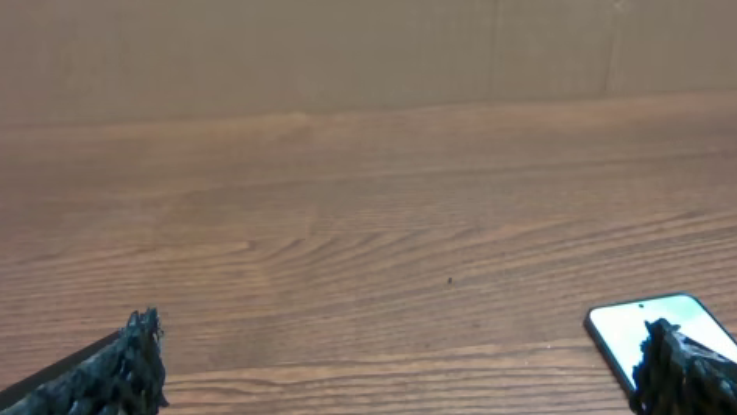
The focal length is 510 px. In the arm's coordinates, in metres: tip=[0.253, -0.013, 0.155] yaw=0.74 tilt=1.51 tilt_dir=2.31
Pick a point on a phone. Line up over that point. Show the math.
Phone: at (614, 320)
Spot straight below the gripper: below the picture
Gap right in the picture: about 0.127 m
Gap up in the picture: about 0.157 m
Picture right, in the arm's axes = (cos(yaw), sin(yaw)) = (cos(0.74), sin(0.74)) = (0.738, 0.674)
Picture up, in the arm's axes = (-sin(yaw), cos(yaw)) = (-0.674, 0.738)
Move = gap right * picture right + gap up * picture up = 0.127 * (0.738, 0.674) + 0.157 * (-0.674, 0.738) = (-0.012, 0.201) m
Target = tip + move = (0.253, -0.013) + (-0.012, 0.201) = (0.241, 0.188) m
Distance to move = sqrt((-0.012)^2 + 0.201^2) = 0.201 m
Lined up before moving (within 0.02 m)? 0.201 >= 0.02, so no
